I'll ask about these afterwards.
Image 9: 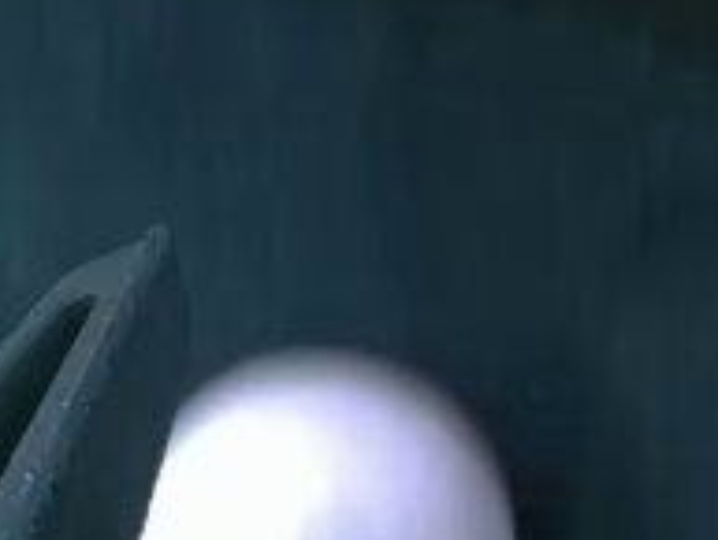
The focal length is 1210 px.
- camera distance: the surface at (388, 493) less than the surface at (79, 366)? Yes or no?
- No.
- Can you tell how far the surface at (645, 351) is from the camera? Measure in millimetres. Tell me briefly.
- Somewhere near 228 mm.
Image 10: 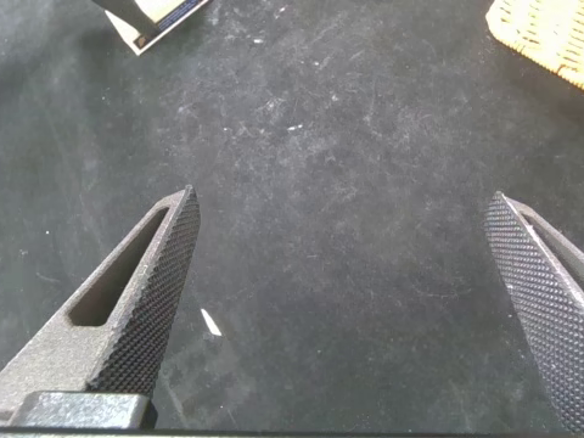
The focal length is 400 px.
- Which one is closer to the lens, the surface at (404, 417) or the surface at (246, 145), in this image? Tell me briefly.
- the surface at (404, 417)
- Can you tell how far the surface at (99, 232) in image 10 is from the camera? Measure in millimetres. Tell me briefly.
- Estimated at 315 mm.
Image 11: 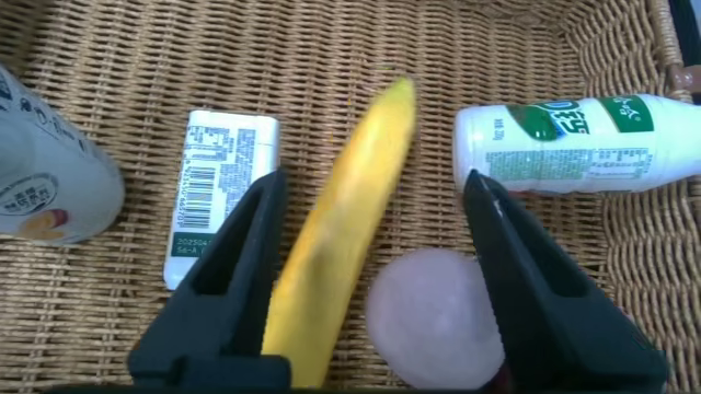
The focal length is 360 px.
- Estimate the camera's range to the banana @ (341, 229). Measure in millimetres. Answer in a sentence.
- The banana @ (341, 229) sits about 174 mm away.
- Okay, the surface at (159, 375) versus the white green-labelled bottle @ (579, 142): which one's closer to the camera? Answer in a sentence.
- The surface at (159, 375) is closest.
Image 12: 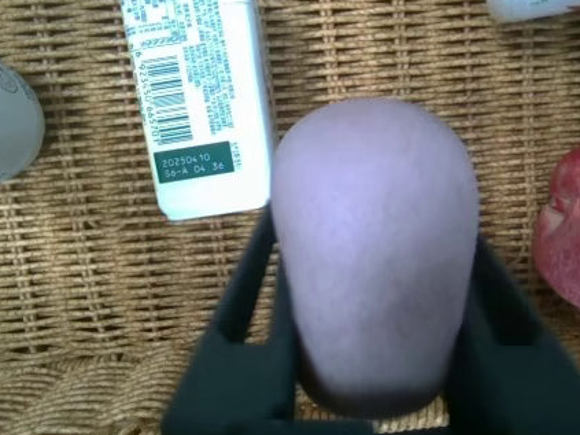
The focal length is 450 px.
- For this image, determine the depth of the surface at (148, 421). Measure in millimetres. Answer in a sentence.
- It's roughly 149 mm from the lens.
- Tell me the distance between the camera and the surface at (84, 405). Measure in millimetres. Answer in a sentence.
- The depth is 165 mm.
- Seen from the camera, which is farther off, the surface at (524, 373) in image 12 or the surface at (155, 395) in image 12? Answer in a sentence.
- The surface at (155, 395) in image 12 lies farther out.
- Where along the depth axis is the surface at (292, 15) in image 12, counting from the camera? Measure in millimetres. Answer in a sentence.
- I'd say 186 mm.
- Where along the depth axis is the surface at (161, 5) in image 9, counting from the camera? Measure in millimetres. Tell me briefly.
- 241 mm or so.
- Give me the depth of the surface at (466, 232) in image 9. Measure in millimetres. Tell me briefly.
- 233 mm.
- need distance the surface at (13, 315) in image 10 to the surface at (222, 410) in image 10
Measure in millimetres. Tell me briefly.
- ~195 mm
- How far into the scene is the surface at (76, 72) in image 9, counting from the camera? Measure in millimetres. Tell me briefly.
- Approximately 245 mm.
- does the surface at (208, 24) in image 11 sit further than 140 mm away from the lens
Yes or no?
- Yes.
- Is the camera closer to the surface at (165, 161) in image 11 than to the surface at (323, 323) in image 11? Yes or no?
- No.
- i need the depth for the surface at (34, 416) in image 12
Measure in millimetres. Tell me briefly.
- Approximately 162 mm.
